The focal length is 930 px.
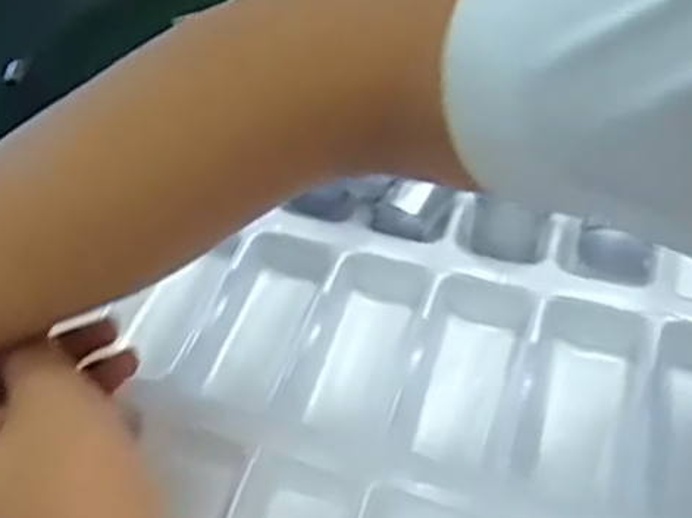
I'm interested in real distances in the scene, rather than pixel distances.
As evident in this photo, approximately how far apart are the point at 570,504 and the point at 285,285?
0.16 metres

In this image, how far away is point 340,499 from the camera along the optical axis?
0.36m

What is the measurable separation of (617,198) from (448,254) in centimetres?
14.6

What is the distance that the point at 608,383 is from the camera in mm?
411

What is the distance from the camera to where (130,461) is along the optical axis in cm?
30.6

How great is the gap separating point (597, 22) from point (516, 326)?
0.619ft

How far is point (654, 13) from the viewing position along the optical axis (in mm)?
253

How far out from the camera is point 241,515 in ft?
1.18

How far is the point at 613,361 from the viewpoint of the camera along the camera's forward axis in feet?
1.35

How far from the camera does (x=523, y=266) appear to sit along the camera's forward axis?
1.384 feet

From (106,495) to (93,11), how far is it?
1147 millimetres

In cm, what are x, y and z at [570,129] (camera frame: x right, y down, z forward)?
(6.1, -3.7, 26.8)

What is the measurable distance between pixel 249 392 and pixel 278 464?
9.2cm

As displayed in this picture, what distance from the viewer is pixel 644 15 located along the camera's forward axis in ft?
0.83

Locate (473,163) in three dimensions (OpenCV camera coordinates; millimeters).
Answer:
(37, -29, 285)

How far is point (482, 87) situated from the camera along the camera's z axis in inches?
10.48

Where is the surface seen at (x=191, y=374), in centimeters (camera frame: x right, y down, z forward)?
(-7.5, 5.5, 44.9)
